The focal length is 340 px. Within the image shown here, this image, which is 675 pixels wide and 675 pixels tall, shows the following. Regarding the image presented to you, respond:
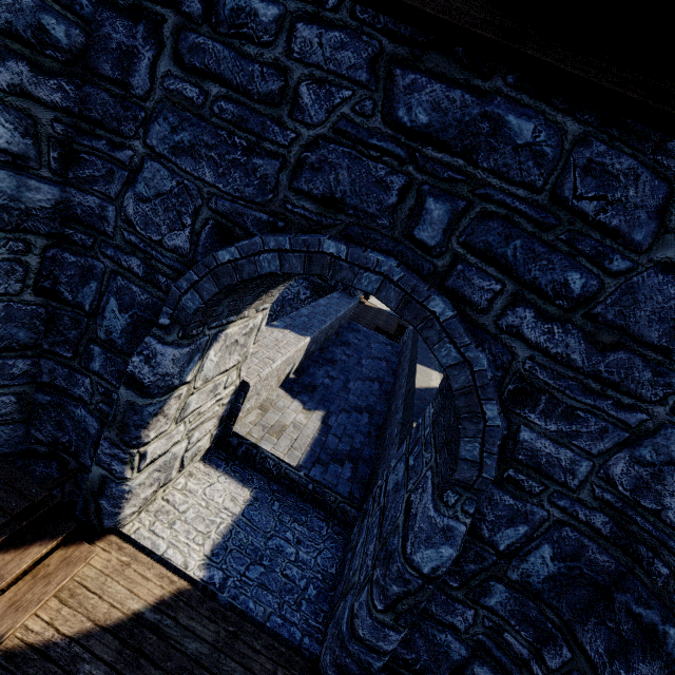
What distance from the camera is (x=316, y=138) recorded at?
2.57m

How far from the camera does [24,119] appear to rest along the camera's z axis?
2660 millimetres

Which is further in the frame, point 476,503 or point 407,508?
point 407,508

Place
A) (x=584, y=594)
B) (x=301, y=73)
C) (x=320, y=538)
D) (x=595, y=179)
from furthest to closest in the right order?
(x=320, y=538) → (x=584, y=594) → (x=301, y=73) → (x=595, y=179)

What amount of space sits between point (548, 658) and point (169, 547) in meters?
4.25

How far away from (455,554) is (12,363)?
473 cm

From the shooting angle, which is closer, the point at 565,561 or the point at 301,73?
the point at 301,73

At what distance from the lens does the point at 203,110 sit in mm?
2725

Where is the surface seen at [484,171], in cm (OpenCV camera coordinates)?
(103, -116, 236)

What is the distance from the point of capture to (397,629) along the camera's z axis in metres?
3.25

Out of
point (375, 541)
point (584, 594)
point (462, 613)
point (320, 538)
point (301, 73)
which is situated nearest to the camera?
point (301, 73)

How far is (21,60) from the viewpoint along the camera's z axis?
247 centimetres

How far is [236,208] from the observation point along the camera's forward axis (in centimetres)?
286

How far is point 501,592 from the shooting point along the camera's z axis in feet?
10.4

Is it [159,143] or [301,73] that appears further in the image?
[159,143]

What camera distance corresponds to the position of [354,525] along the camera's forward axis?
5.51m

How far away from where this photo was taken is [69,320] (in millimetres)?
3566

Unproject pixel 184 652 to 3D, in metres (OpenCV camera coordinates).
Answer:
(-1.60, 3.29, 3.52)

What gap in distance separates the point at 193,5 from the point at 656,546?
5436 millimetres

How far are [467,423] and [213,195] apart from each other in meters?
2.85

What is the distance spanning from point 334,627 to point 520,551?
2335 mm

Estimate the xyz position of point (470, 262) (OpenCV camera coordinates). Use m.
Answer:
(1.00, -0.56, 2.52)

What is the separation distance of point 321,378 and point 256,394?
3.06m
